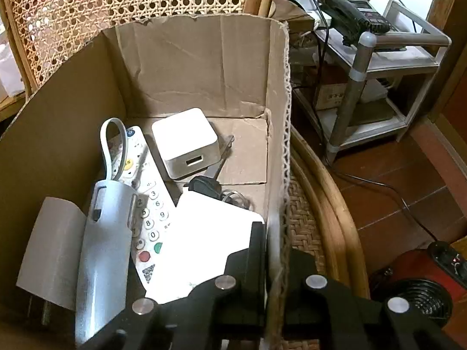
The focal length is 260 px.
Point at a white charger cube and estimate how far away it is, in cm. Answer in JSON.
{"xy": [187, 143], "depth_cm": 19.3}
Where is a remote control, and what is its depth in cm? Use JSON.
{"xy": [141, 174], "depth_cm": 18.3}
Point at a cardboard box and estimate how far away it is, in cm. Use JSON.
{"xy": [139, 74], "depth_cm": 21.4}
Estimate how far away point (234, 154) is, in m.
0.223
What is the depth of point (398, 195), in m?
0.743
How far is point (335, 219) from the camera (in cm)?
20.3
